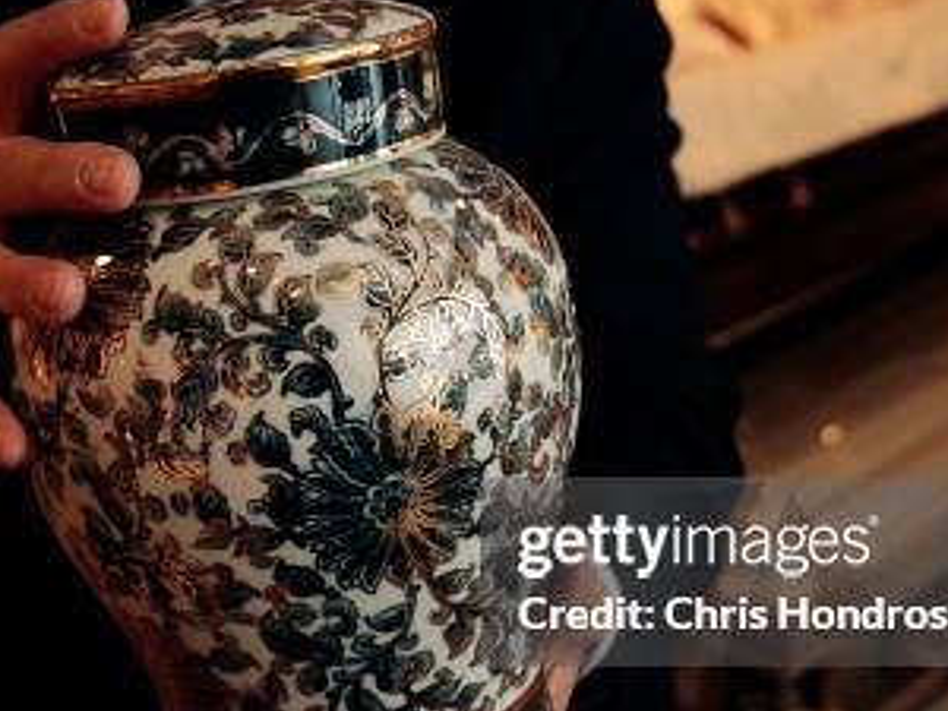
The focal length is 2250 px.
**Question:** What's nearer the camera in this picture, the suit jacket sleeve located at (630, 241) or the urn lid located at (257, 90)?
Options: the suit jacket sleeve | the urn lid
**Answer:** the urn lid

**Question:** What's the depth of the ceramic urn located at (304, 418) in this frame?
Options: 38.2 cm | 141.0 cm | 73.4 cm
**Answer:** 73.4 cm

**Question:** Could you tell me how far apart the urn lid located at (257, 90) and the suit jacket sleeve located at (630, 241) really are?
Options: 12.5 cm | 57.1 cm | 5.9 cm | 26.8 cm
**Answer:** 26.8 cm

